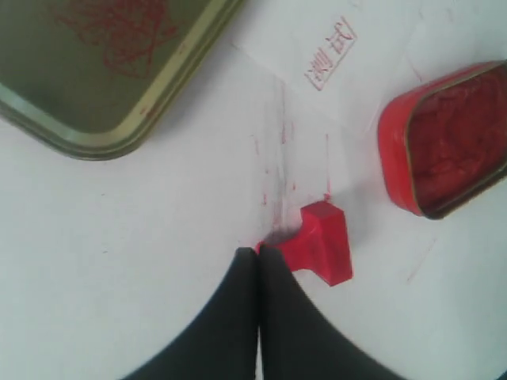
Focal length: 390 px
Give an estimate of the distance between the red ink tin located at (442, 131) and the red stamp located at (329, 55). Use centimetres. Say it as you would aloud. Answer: Ten centimetres.
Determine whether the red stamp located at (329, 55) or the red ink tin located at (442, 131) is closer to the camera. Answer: The red stamp.
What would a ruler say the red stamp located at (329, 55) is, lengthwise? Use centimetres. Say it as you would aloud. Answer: Four centimetres.
